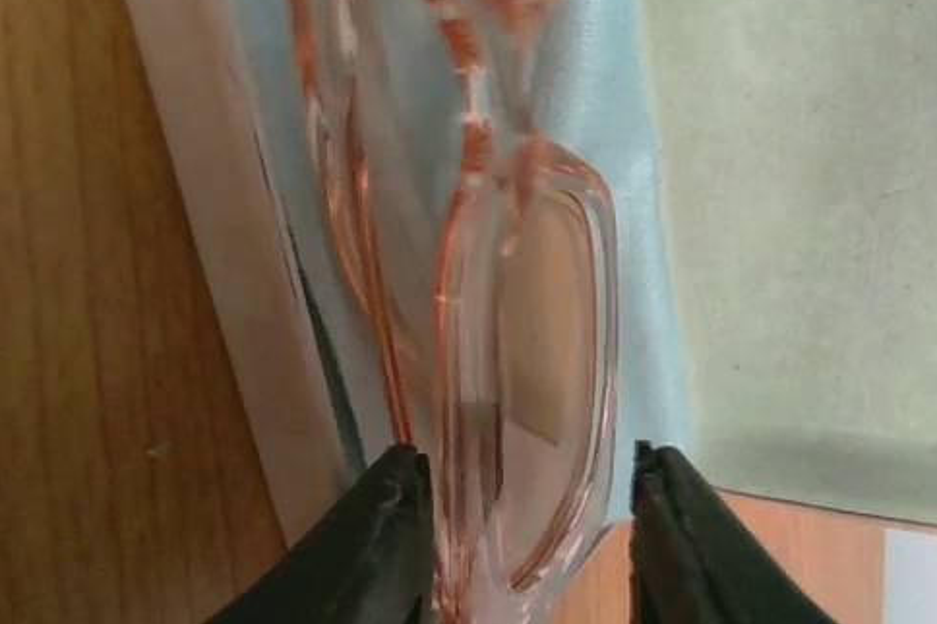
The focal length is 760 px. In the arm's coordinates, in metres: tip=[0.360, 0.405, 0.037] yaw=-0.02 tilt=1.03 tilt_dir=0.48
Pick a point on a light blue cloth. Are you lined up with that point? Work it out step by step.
Light blue cloth: pixel (593, 105)
Spot straight below the gripper: (443, 451)
Gap right in the image ~ 0.031 m
Gap up in the image ~ 0.050 m
Image right, in the arm's axes = (cos(yaw), sin(yaw)) = (cos(-0.02), sin(-0.02)) = (1.000, -0.020)
Image up, in the arm's axes = (-sin(yaw), cos(yaw)) = (0.020, 1.000)
Move = gap right * image right + gap up * image up = 0.031 * (1.000, -0.020) + 0.050 * (0.020, 1.000) = (0.032, 0.049) m
New position = tip + move = (0.360, 0.405) + (0.032, 0.049) = (0.392, 0.454) m
Length of the move = sqrt(0.032**2 + 0.049**2) = 0.059 m
Lined up (within 0.02 m)? 0.059 >= 0.02, so no
